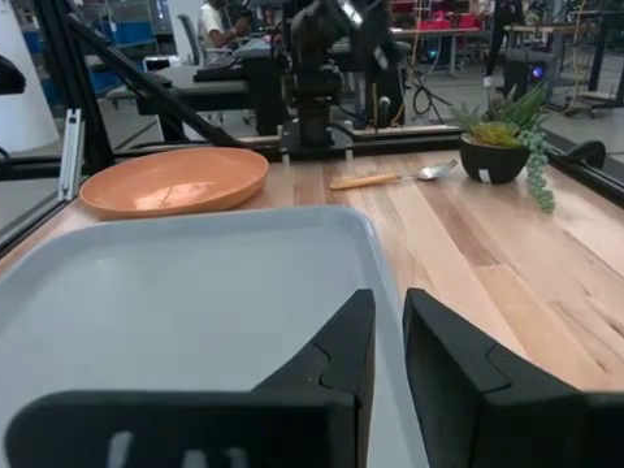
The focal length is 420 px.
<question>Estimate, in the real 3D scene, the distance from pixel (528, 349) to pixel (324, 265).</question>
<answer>~199 mm</answer>
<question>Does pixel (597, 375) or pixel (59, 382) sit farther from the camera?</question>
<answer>pixel (59, 382)</answer>
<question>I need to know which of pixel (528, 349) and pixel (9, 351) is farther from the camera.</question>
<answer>pixel (9, 351)</answer>
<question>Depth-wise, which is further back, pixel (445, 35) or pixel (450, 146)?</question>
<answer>pixel (445, 35)</answer>
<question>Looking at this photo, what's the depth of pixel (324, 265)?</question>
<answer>~421 mm</answer>
